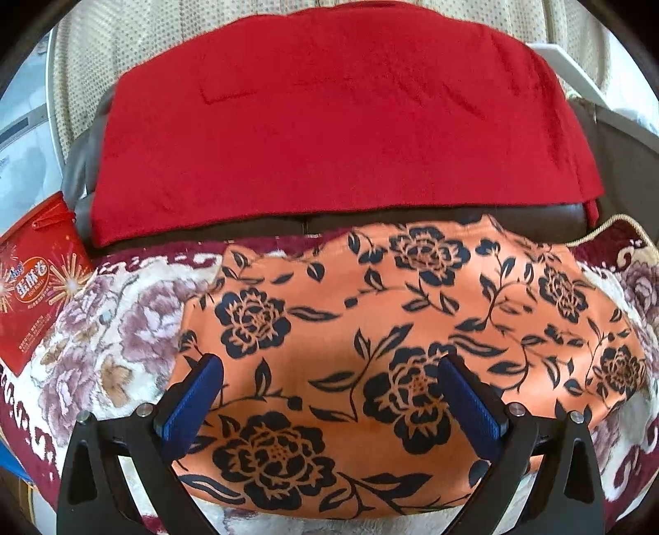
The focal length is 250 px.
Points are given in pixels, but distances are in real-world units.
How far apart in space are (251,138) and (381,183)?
0.239 m

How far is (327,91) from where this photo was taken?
1.183ft

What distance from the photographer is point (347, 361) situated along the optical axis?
0.174 metres

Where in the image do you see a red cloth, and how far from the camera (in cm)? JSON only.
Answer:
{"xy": [329, 123], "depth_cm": 37.0}

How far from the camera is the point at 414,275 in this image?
213 mm

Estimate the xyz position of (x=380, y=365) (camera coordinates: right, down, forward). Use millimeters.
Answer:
(36, 57, 165)

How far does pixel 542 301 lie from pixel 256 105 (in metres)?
0.521

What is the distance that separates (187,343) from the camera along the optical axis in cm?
18.8

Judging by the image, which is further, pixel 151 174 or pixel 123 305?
pixel 151 174

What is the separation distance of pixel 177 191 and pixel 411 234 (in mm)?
413

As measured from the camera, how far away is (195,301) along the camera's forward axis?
23.1 centimetres

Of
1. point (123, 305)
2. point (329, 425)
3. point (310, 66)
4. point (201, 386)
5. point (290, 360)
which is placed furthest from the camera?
point (310, 66)

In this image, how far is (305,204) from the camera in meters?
0.393

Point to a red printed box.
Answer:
[32,288]

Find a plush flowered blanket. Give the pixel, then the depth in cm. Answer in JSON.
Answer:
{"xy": [123, 329], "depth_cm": 22.6}

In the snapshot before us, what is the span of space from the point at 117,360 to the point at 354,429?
0.250 metres

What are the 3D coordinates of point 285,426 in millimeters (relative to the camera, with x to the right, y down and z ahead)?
(-28, 94, 145)

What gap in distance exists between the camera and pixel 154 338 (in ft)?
0.746

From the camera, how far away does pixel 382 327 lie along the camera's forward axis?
0.598 feet

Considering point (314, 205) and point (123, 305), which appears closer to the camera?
point (123, 305)
